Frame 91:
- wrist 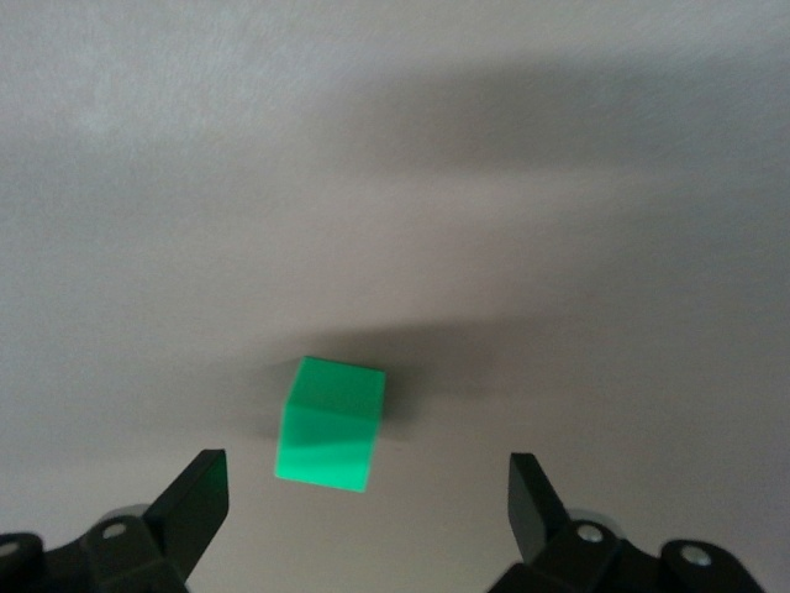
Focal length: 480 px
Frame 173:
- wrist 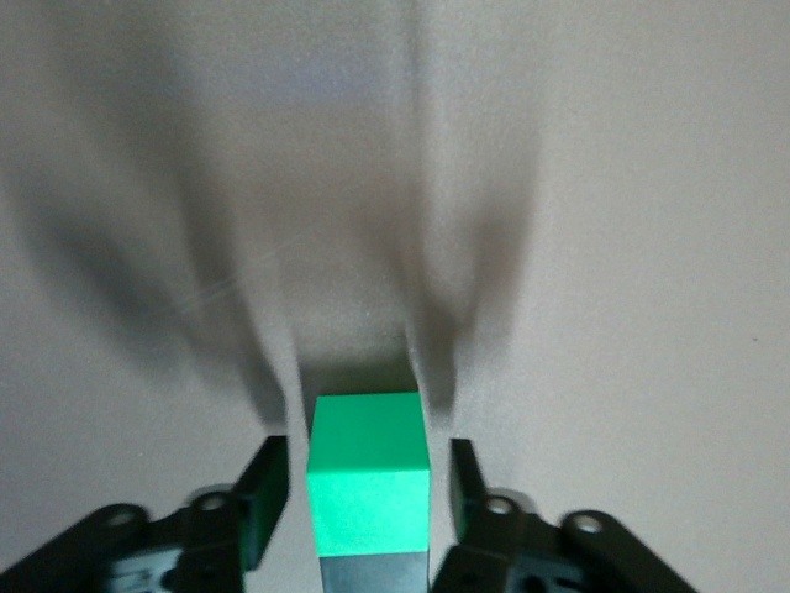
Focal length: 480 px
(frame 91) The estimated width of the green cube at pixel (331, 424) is 0.03 metres.
